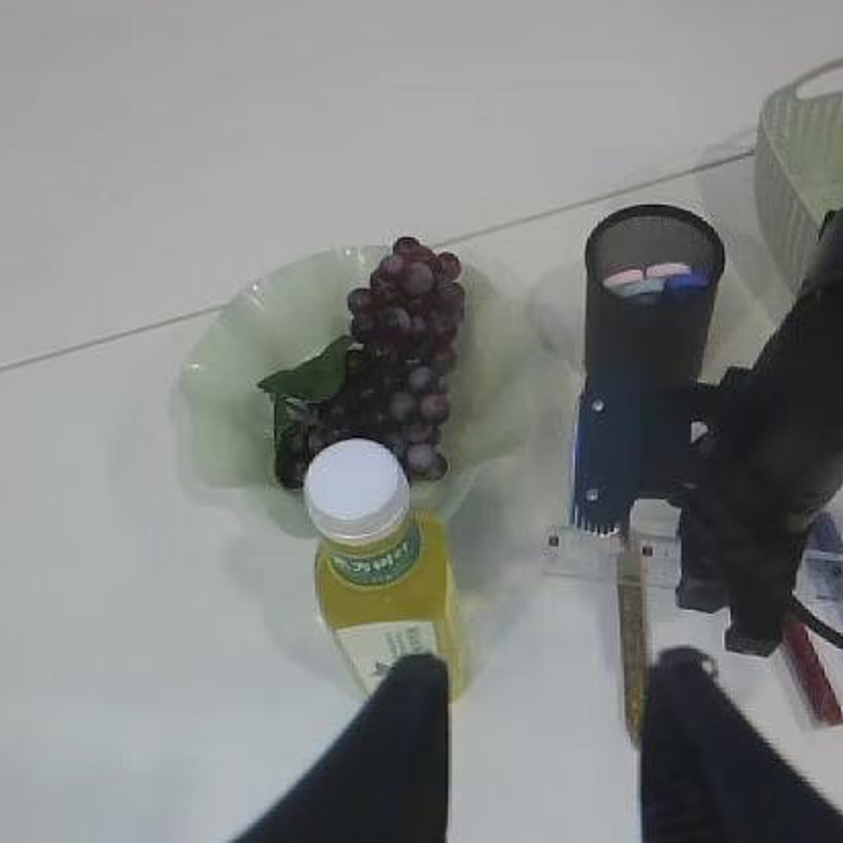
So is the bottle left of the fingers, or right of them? left
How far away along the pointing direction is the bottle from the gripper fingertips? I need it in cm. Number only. 28.8
